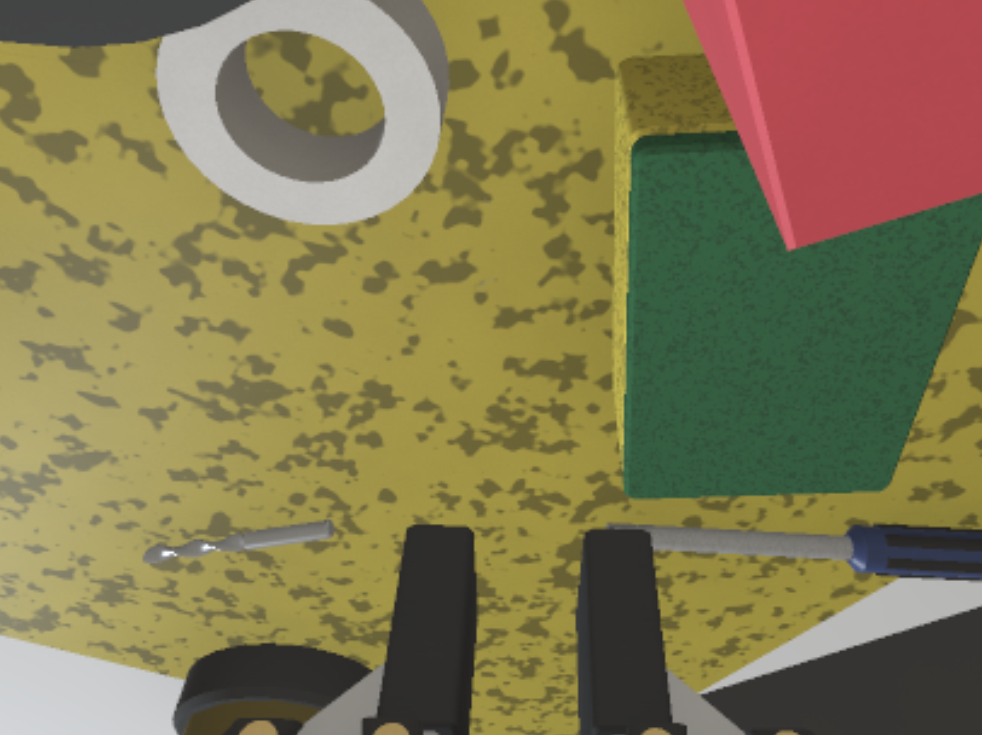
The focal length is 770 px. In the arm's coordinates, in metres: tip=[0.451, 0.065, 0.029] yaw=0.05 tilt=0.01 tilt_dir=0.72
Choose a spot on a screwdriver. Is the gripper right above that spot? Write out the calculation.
Screwdriver: pixel (891, 550)
Going straight down, the gripper lands at: (531, 232)
Gap right in the image ≈ 0.120 m
Gap up in the image ≈ -0.118 m
Image right, in the arm's axes = (cos(yaw), sin(yaw)) = (cos(0.05), sin(0.05)) = (0.999, 0.050)
Image up, in the arm's axes = (-sin(yaw), cos(yaw)) = (-0.050, 0.999)
Move = gap right × image right + gap up × image up = 0.120 × (0.999, 0.050) + (-0.118) × (-0.050, 0.999) = (0.126, -0.112) m
Target = tip + move = (0.451, 0.065) + (0.126, -0.112) = (0.577, -0.047) m
Distance to move = √(0.126² + (-0.112)²) = 0.169 m
Lined up (within 0.02 m)? 0.169 ≥ 0.02, so no
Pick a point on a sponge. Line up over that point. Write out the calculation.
Sponge: pixel (760, 317)
Going straight down, the gripper lands at: (531, 232)
Gap right in the image ≈ 0.045 m
Gap up in the image ≈ 0.009 m (as if seen from straight overhead; perspective puts the point's pixel below the landing spot)
Image right, in the arm's axes = (cos(yaw), sin(yaw)) = (cos(0.05), sin(0.05)) = (0.999, 0.050)
Image up, in the arm's axes = (-sin(yaw), cos(yaw)) = (-0.050, 0.999)
Move = gap right × image right + gap up × image up = 0.045 × (0.999, 0.050) + 0.009 × (-0.050, 0.999) = (0.045, 0.011) m
Target = tip + move = (0.451, 0.065) + (0.045, 0.011) = (0.496, 0.076) m
Distance to move = √(0.045² + 0.011²) = 0.046 m
Lined up to begin with (within 0.02 m)? 0.046 ≥ 0.02, so no
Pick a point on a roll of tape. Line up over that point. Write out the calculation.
Roll of tape: pixel (289, 153)
Going straight down, the gripper lands at: (531, 232)
Gap right in the image ≈ -0.052 m
Gap up in the image ≈ 0.028 m
Image right, in the arm's axes = (cos(yaw), sin(yaw)) = (cos(0.05), sin(0.05)) = (0.999, 0.050)
Image up, in the arm's axes = (-sin(yaw), cos(yaw)) = (-0.050, 0.999)
Move = gap right × image right + gap up × image up = -0.052 × (0.999, 0.050) + 0.028 × (-0.050, 0.999) = (-0.053, 0.025) m
Target = tip + move = (0.451, 0.065) + (-0.053, 0.025) = (0.398, 0.090) m
Distance to move = √((-0.053)² + 0.025²) = 0.059 m
Lined up to begin with (within 0.02 m)? 0.059 ≥ 0.02, so no
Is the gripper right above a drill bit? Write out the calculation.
Drill bit: pixel (245, 540)
Going straight down, the gripper lands at: (531, 232)
Gap right in the image ≈ -0.096 m
Gap up in the image ≈ -0.128 m
Image right, in the arm's axes = (cos(yaw), sin(yaw)) = (cos(0.05), sin(0.05)) = (0.999, 0.050)
Image up, in the arm's axes = (-sin(yaw), cos(yaw)) = (-0.050, 0.999)
Move = gap right × image right + gap up × image up = -0.096 × (0.999, 0.050) + (-0.128) × (-0.050, 0.999) = (-0.090, -0.133) m
Target = tip + move = (0.451, 0.065) + (-0.090, -0.133) = (0.361, -0.068) m
Distance to move = √((-0.090)² + (-0.133)²) = 0.161 m
Lined up (within 0.02 m)? 0.161 ≥ 0.02, so no
